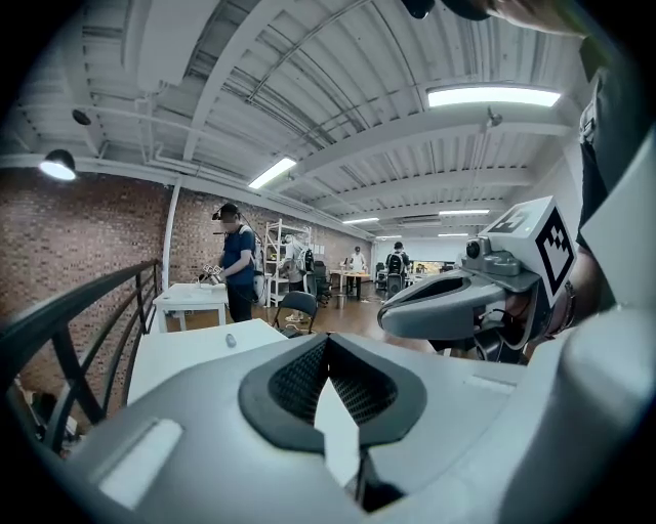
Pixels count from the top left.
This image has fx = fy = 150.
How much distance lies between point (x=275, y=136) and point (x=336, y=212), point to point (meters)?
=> 3.6
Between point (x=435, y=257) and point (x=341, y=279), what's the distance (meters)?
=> 3.6
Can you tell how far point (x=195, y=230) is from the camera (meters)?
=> 2.5
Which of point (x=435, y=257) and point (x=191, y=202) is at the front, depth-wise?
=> point (x=191, y=202)
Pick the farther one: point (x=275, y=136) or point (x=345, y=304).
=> point (x=345, y=304)
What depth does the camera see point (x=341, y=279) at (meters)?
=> 5.7
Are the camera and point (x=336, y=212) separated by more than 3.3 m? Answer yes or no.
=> Yes.
